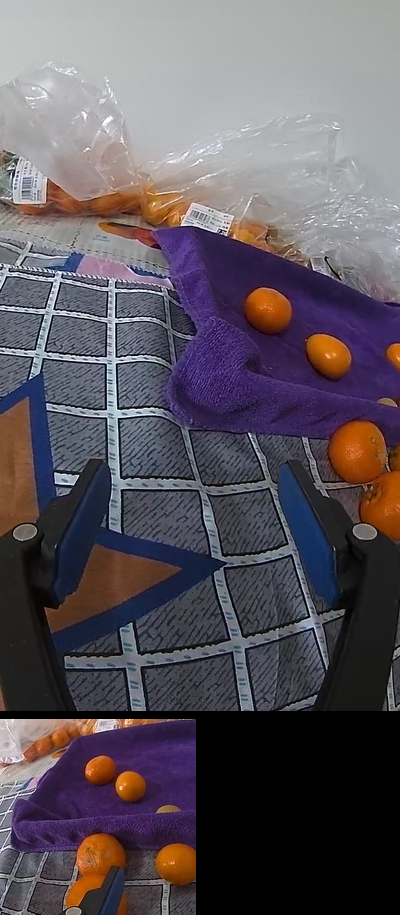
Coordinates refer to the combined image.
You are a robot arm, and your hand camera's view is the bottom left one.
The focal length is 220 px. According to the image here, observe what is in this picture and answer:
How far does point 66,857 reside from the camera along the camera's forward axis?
21.3 cm

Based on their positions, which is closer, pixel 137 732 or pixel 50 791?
pixel 50 791

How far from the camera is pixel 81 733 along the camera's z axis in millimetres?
440

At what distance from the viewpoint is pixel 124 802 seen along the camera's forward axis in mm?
234

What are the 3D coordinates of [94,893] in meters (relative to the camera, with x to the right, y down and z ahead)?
(-0.003, 0.034, 0.092)

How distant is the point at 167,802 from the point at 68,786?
13.8 cm

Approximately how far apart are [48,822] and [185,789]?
14.4 centimetres

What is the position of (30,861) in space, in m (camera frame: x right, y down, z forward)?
(-0.078, 0.048, 0.229)

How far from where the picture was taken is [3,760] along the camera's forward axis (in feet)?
1.499

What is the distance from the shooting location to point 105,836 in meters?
0.173

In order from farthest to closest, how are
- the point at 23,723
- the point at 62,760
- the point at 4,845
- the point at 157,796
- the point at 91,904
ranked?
1. the point at 23,723
2. the point at 62,760
3. the point at 4,845
4. the point at 157,796
5. the point at 91,904

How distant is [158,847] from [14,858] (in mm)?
167

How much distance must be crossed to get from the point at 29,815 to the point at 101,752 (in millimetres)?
162

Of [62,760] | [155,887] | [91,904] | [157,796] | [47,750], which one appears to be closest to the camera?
[91,904]

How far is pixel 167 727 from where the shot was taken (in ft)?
0.956

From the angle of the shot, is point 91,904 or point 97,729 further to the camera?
point 97,729

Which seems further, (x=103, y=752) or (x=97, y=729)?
(x=97, y=729)

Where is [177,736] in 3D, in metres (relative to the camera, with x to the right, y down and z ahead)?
(0.113, -0.121, 0.289)

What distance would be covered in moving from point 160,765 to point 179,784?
0.050 m

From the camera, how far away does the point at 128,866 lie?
0.179 m

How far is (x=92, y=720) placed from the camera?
0.416 metres

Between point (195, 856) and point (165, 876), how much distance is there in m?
0.026

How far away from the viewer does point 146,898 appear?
0.152 m
